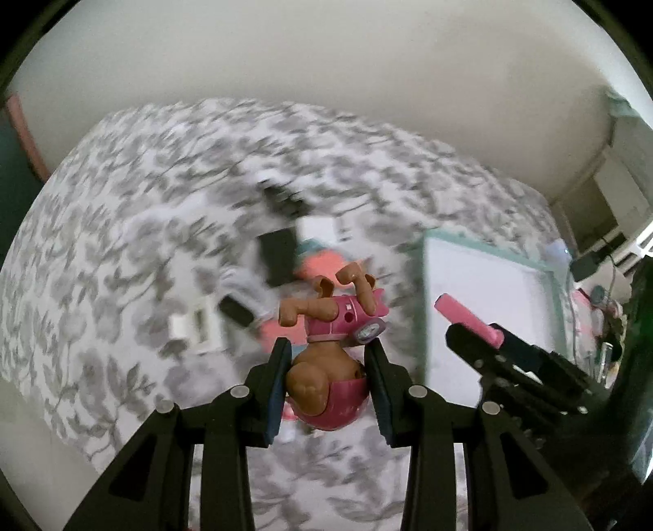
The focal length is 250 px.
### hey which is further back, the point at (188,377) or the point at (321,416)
The point at (188,377)

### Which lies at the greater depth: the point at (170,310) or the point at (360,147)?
The point at (360,147)

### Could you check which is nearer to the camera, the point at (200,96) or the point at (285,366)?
The point at (285,366)

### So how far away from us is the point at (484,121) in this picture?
15.4 in

